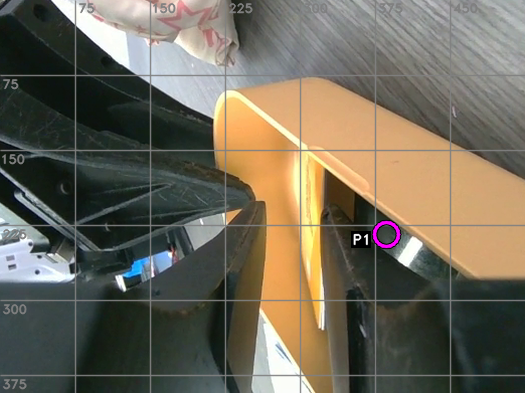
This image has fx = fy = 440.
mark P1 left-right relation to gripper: right
